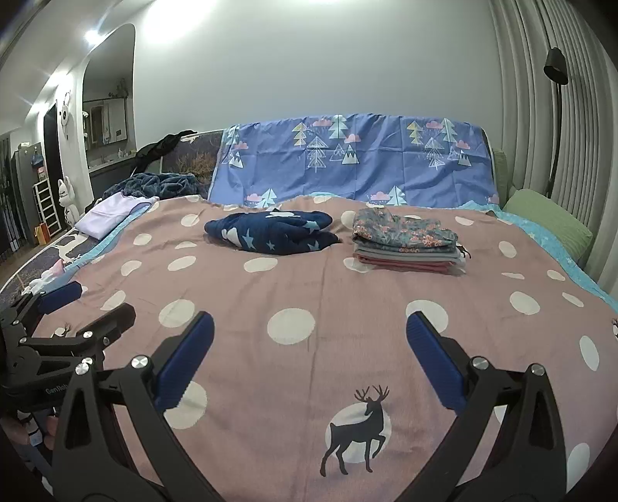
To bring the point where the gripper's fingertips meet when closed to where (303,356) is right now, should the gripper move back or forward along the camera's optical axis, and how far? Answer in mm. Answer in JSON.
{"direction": "forward", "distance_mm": 151}

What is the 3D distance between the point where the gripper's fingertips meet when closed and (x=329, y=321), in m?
0.219

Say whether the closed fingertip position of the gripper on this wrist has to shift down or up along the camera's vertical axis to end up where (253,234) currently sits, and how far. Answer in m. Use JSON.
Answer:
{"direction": "up", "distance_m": 0.063}

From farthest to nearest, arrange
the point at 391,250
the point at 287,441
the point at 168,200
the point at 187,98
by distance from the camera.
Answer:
the point at 187,98
the point at 168,200
the point at 391,250
the point at 287,441

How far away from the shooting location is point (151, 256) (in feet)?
1.898

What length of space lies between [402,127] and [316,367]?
1.164 meters

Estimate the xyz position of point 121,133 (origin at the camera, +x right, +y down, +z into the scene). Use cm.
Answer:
(-294.0, -172.7, 253.0)

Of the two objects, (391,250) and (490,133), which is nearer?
(391,250)

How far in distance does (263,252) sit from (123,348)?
388 mm

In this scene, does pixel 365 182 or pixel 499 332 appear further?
pixel 365 182

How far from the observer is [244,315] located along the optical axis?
13.89 inches

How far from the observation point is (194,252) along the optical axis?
57.7 cm

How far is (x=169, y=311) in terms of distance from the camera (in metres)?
0.356

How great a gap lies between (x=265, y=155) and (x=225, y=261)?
0.820m

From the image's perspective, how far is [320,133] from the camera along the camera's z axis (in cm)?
110.2

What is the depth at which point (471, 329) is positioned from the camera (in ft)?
0.892

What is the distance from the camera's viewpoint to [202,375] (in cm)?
25.0

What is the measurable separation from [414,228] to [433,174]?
69.4cm

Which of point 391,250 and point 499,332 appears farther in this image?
point 391,250

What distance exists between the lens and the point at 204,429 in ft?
0.602

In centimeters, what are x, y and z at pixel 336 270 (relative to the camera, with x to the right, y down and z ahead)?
(5.0, 4.8, 44.3)

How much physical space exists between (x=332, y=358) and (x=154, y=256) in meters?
0.575

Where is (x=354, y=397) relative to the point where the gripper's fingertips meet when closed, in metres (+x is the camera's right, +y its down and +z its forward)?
(0.049, 0.134, 0.093)

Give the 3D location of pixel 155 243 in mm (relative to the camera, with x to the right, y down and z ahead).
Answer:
(-500, -4, 659)

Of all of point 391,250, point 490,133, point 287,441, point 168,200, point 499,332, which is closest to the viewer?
point 287,441

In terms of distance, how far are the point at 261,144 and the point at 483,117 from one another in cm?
132.8

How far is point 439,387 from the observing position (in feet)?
0.242
